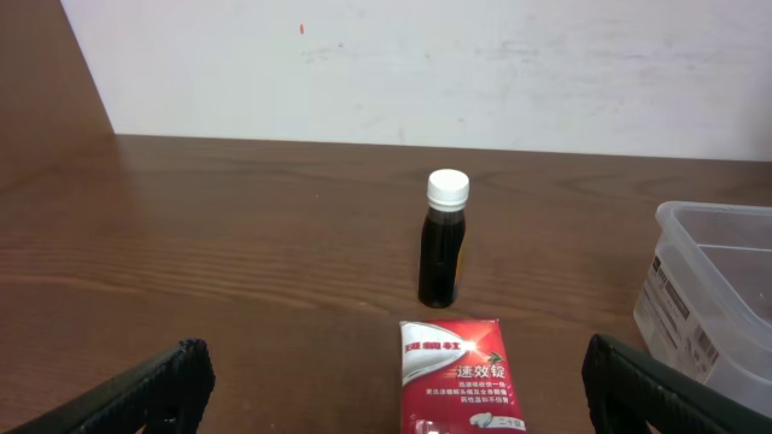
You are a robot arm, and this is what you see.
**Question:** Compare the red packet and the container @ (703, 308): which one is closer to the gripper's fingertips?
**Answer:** red packet

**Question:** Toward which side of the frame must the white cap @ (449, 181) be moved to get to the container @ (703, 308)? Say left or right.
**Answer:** right

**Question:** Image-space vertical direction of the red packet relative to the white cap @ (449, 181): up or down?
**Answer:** down

